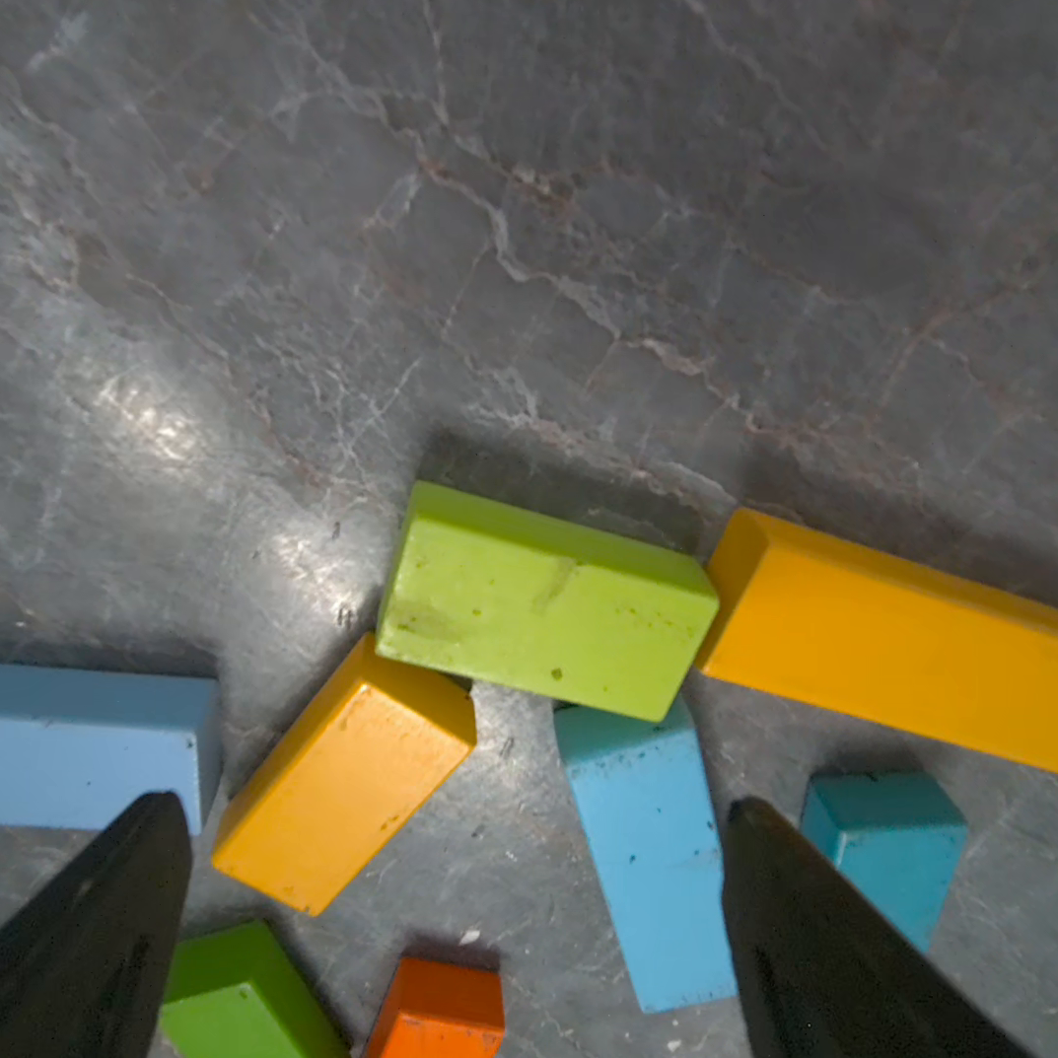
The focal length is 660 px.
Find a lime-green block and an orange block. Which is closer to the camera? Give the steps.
Lime-green block: pixel (534, 603), depth ~ 12.2 cm
Orange block: pixel (443, 1014), depth ~ 17.1 cm
Depths: 12.2 < 17.1
Closer to the camera: lime-green block
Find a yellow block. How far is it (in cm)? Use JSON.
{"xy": [857, 632], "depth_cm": 12.6}
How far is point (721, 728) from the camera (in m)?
0.153
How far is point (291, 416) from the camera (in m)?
0.122
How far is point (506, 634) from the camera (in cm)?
12.4
